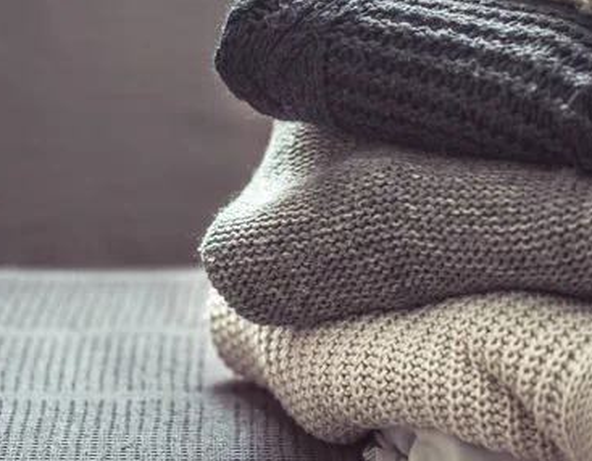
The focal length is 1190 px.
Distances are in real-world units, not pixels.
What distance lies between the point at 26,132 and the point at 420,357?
66 cm

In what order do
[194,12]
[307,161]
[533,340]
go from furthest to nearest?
[194,12] → [307,161] → [533,340]

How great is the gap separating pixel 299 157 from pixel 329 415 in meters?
0.15

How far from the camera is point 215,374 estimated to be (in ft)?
2.60

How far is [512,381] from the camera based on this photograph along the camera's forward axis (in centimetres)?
55

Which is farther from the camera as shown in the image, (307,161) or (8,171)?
(8,171)

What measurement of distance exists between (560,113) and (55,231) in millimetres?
740

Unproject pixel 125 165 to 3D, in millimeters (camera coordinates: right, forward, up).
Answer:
(-167, 1169, 64)

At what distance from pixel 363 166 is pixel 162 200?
0.59 meters

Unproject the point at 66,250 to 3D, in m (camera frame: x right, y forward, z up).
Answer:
(-0.23, 1.20, -0.02)

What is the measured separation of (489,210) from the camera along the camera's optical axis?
0.57m

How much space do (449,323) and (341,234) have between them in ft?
0.23

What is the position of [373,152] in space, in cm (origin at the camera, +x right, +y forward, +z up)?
(4, 63, 4)

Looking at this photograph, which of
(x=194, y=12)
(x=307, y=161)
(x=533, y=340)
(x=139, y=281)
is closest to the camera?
(x=533, y=340)

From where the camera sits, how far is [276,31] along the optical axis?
1.99 feet

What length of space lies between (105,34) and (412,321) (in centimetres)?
61

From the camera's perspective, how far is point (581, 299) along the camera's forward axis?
0.58m

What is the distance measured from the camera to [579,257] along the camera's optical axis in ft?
1.79

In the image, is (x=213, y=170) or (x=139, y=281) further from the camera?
(x=213, y=170)

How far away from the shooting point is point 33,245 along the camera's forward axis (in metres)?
1.19

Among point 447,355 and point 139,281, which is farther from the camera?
point 139,281

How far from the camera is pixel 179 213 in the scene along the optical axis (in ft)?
3.91

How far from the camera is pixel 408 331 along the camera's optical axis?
2.00 feet
